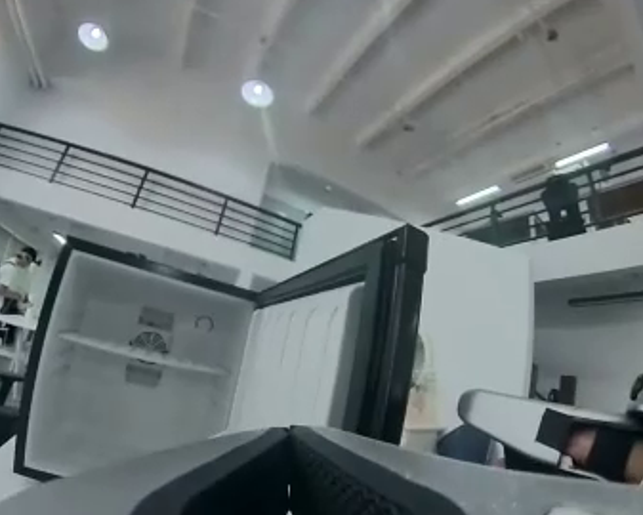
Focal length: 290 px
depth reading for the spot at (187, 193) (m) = 4.85
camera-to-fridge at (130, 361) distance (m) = 0.60
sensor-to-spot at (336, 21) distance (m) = 4.37
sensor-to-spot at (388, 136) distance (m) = 6.44
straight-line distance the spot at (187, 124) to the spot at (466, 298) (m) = 5.63
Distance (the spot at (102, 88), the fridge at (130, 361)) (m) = 6.40
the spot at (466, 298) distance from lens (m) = 2.28
